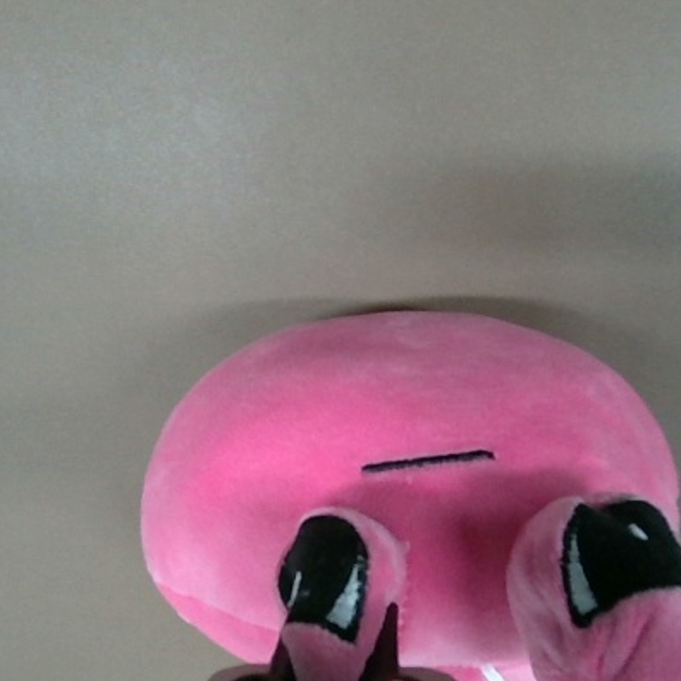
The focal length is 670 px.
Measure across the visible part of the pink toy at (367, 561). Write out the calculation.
Physical size ~ 16.1 cm
Opposite edges: (164, 594), (677, 511)
Size in pixels = sqrt((677 - 164)**2 + (594 - 511)**2) = 520 px
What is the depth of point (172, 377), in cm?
29.6
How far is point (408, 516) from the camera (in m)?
0.178
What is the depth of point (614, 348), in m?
0.287
